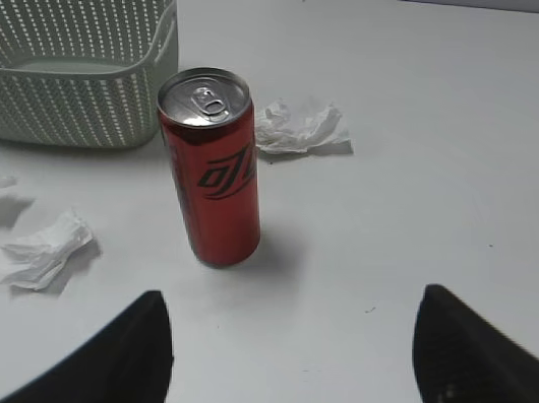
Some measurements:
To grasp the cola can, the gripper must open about 5.4 centimeters.
